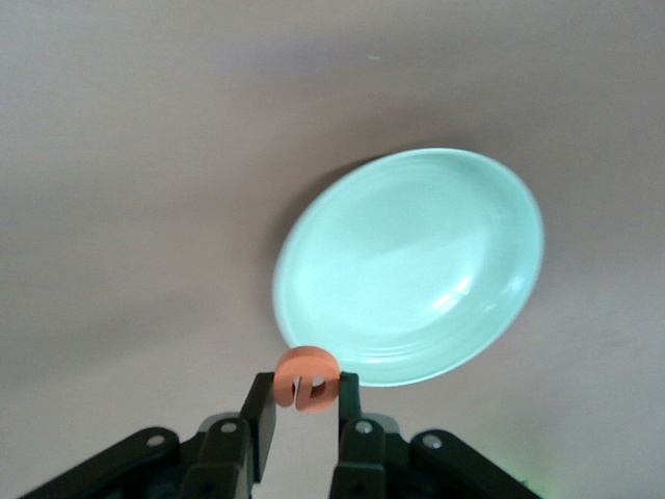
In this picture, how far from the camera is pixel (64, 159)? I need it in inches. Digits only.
9.0
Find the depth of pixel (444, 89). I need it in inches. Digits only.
9.9
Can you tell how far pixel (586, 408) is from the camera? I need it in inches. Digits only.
18.0
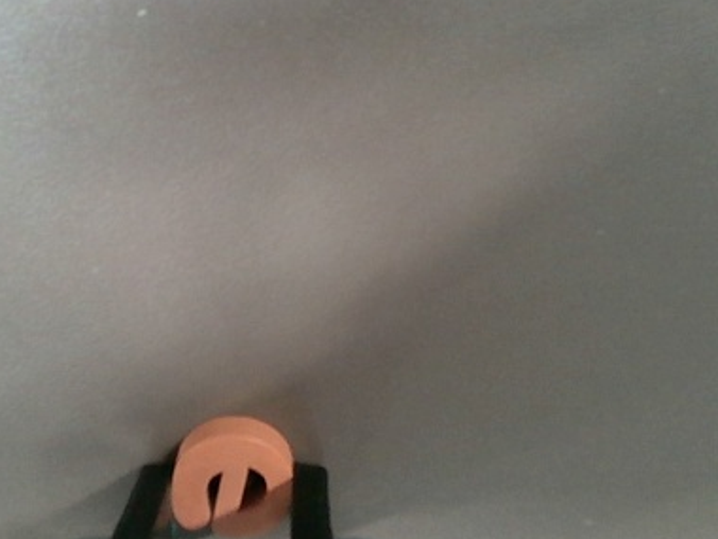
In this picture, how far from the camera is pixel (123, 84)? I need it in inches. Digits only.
5.0
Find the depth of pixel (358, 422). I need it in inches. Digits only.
6.2
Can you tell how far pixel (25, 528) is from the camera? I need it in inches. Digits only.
6.1
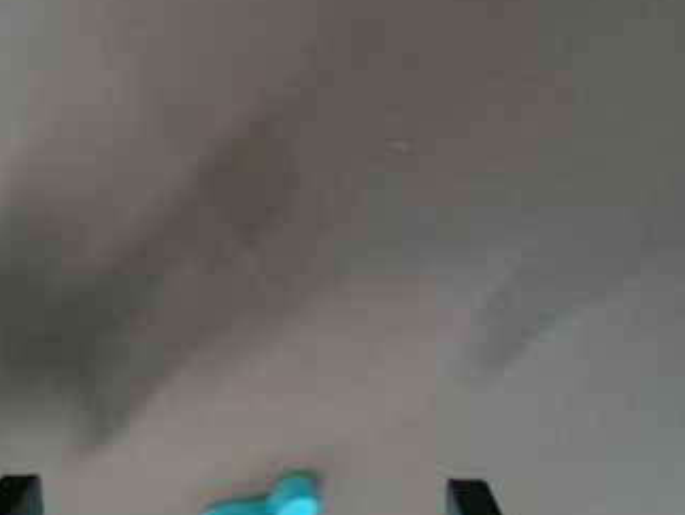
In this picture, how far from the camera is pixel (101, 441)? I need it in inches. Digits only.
7.0
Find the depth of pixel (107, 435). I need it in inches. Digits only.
7.0
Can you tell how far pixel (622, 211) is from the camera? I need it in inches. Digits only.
7.2
